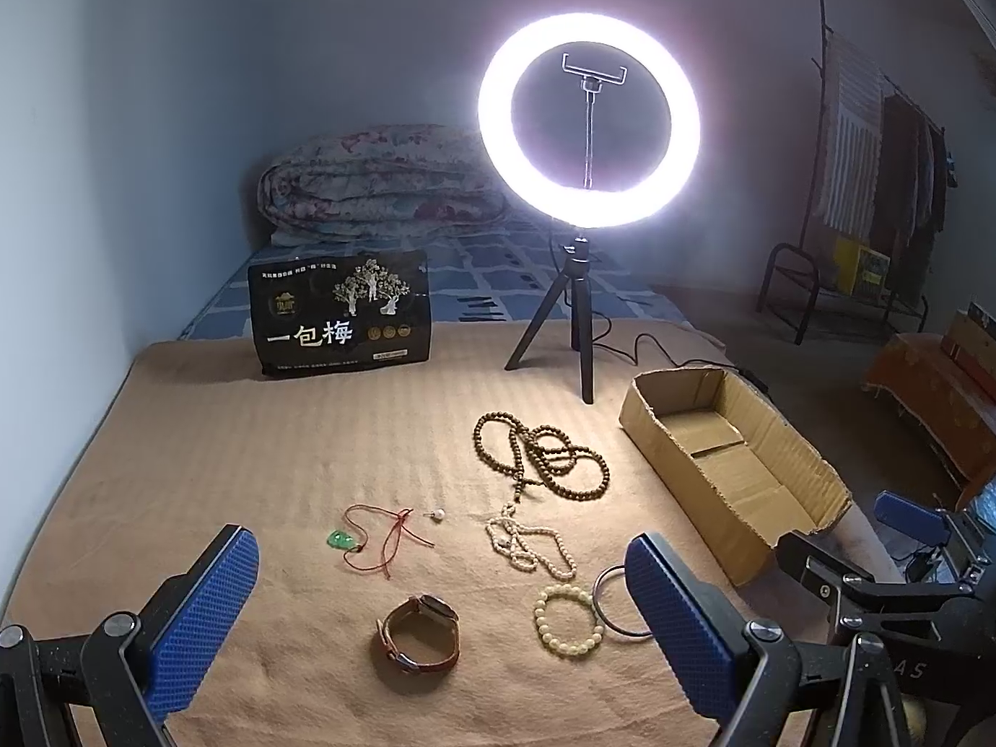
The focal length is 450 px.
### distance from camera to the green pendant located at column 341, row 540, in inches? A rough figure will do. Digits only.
15

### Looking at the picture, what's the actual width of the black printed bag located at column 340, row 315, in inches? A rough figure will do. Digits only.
6

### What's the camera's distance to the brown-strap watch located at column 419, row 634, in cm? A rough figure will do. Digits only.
30

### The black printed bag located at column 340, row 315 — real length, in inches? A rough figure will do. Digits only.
9

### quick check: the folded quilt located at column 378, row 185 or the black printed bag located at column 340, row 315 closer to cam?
black printed bag

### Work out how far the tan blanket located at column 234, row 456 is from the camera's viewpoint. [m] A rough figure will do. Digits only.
0.45

